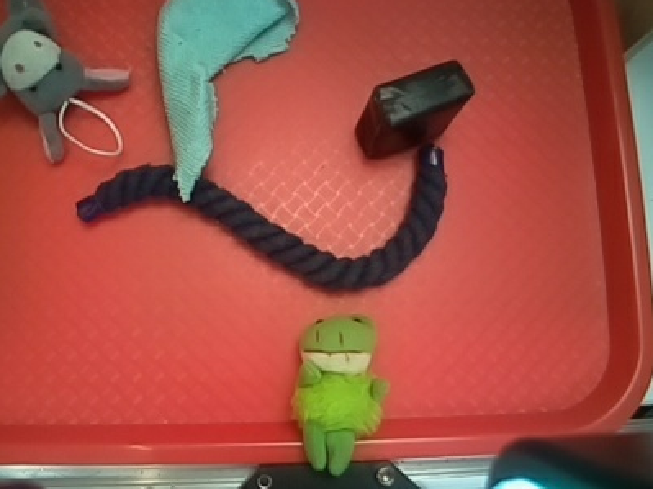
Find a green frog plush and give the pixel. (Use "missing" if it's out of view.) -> (339, 385)
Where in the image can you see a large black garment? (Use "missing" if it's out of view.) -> missing
